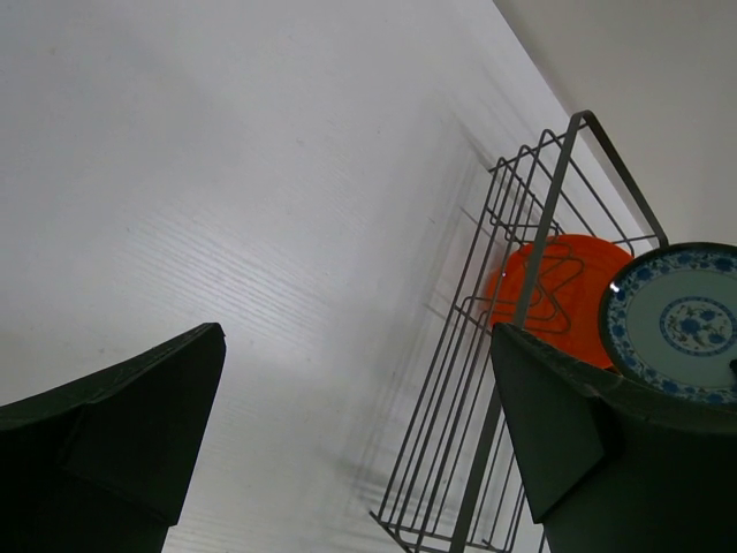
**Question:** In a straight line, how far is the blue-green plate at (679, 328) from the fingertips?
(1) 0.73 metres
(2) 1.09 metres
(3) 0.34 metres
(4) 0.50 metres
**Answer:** 3

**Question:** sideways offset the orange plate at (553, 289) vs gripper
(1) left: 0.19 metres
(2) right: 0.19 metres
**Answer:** 2

